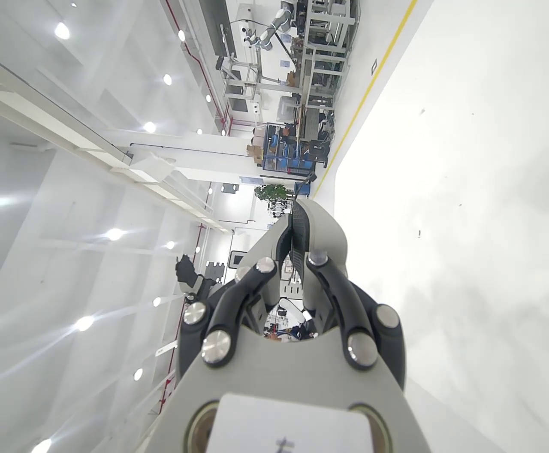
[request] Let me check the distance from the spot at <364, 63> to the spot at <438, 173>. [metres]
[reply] 2.934 m.
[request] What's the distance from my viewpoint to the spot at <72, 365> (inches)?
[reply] 145.8 in.
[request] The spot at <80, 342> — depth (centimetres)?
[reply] 386.2 cm.
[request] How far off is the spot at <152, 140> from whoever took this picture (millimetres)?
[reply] 4769 mm.
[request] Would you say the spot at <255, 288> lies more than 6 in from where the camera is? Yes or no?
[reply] No.
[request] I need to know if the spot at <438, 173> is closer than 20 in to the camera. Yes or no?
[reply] Yes.
